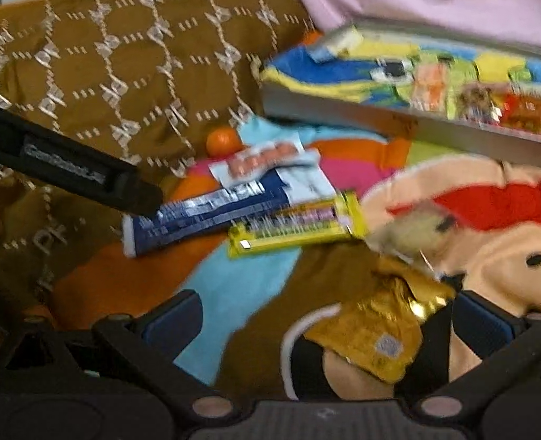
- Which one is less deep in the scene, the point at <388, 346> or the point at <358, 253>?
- the point at <388, 346>
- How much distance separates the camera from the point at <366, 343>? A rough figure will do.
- 8 inches
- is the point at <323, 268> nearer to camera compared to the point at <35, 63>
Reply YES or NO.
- YES
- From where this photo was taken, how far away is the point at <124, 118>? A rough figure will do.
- 15 inches
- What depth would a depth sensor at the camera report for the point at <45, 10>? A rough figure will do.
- 16 inches
